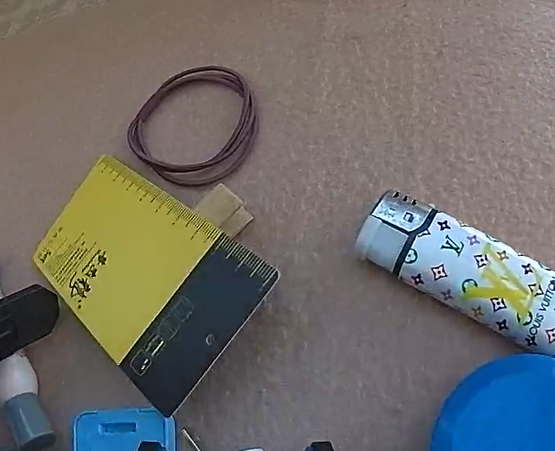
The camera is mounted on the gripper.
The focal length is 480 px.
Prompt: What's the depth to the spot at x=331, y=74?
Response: 171 millimeters

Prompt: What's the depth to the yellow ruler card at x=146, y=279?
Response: 139 millimeters

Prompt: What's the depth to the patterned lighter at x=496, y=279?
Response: 118 millimeters

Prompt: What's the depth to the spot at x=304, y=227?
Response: 149 millimeters

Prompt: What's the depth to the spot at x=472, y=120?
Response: 150 millimeters

